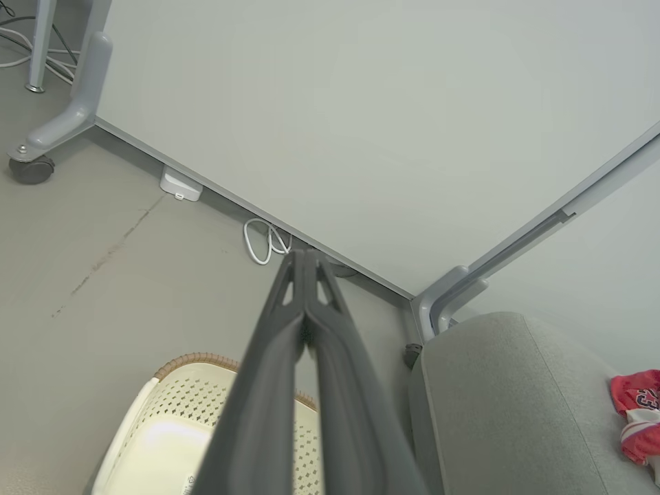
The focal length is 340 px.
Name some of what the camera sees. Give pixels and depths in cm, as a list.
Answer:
- basket (176, 426): 45.9 cm
- seat (507, 405): 53.1 cm

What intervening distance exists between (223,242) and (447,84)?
565mm

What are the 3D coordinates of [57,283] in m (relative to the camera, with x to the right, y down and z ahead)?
(-0.421, 0.056, 0.492)

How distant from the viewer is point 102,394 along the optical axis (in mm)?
442

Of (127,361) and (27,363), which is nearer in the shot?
(27,363)

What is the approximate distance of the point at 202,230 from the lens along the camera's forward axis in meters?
0.750

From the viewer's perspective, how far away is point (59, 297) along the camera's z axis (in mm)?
481

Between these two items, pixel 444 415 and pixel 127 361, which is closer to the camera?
pixel 127 361

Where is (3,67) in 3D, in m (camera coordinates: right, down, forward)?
(-0.752, -0.416, 0.690)

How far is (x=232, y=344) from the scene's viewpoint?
612 mm

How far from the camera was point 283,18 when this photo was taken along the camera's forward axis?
1.810 ft

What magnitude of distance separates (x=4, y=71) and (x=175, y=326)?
0.732 metres

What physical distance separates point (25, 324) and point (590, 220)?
109.6 cm

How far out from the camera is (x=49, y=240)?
524 millimetres

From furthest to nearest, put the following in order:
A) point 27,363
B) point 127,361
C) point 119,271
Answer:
point 119,271 > point 127,361 > point 27,363

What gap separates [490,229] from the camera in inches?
32.28

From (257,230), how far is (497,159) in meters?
0.576

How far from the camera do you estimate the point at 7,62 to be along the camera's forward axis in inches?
27.77
